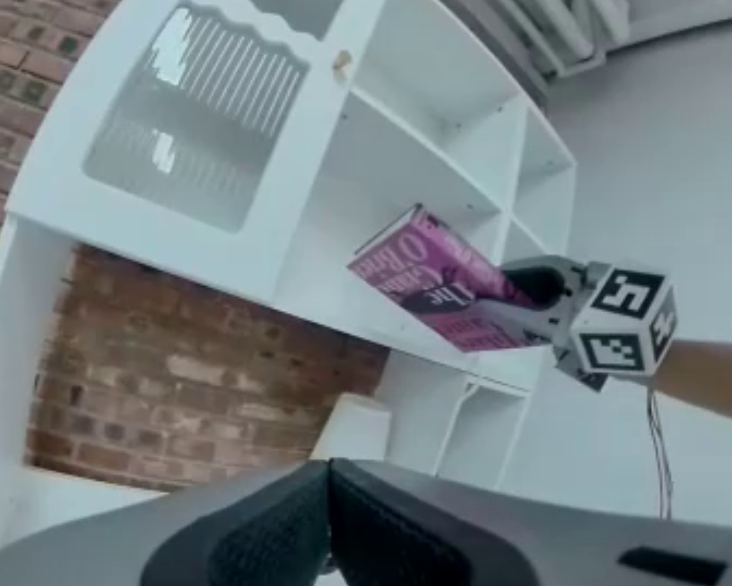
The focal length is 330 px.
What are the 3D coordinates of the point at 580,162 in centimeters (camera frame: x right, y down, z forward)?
(88.0, -53.3, 119.8)

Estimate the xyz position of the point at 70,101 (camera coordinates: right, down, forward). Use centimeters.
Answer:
(-29.1, -20.1, 22.9)

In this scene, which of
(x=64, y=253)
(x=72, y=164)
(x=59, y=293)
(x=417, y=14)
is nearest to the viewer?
(x=72, y=164)

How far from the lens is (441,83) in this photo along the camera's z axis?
732 mm

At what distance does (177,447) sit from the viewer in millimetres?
591

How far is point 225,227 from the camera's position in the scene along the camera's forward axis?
336 millimetres

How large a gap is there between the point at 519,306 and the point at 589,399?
2.800 ft

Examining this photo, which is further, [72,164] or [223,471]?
[223,471]

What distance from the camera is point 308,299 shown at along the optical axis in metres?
0.67

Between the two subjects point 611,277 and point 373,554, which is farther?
point 611,277

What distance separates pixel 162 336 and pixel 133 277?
128mm

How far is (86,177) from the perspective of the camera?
0.25 meters

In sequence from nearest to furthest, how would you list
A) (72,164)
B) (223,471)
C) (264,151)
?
(72,164) → (264,151) → (223,471)

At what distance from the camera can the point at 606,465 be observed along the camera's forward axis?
2.638 feet

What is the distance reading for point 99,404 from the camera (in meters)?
0.50

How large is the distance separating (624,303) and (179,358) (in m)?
0.69

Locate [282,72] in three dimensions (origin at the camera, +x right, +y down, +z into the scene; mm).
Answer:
(-98, -275, 358)

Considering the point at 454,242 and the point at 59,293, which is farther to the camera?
the point at 59,293

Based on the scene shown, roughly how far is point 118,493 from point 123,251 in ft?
1.68

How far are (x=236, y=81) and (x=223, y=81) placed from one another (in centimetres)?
1.5

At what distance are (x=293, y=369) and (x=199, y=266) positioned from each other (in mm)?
461

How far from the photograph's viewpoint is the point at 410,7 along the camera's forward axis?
541 millimetres

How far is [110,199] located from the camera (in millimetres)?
265
